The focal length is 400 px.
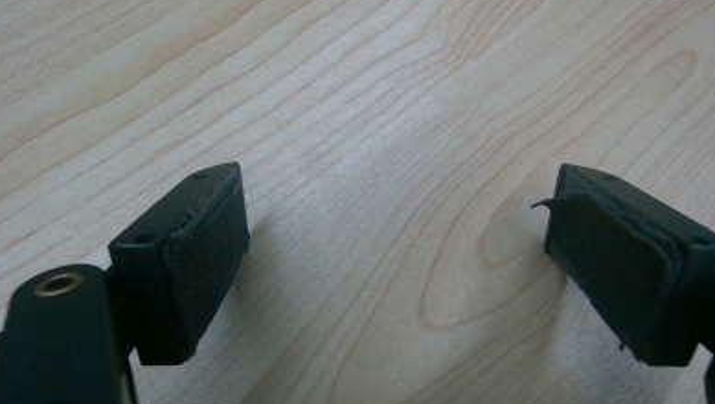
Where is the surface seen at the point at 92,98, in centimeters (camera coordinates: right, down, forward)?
(-8.1, -3.2, 12.3)

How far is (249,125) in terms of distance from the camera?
119mm

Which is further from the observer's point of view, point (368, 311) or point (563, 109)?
point (563, 109)

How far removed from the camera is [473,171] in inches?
4.42

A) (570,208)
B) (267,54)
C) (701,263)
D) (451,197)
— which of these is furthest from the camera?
(267,54)

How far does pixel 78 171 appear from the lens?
4.47 inches

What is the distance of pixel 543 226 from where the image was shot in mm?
106

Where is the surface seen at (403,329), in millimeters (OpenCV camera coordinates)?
(11, 31, 96)

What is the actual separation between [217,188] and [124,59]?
0.08m

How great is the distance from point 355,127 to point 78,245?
0.08 meters

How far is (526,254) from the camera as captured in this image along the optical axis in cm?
10.2

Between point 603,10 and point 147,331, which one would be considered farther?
point 603,10

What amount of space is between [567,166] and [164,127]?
0.361 ft

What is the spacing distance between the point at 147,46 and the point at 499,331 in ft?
0.45

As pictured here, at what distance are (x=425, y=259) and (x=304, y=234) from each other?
3.2cm

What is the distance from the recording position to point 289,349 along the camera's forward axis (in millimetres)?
94

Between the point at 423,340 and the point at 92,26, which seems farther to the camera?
the point at 92,26

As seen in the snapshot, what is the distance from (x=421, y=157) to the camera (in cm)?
11.4

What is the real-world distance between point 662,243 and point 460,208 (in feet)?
0.17

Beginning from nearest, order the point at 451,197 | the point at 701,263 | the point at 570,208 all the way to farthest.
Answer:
the point at 701,263
the point at 570,208
the point at 451,197

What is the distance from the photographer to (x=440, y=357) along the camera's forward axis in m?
0.09

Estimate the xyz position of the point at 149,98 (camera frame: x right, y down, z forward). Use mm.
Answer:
(-64, -32, 123)

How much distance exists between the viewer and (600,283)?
0.08 metres
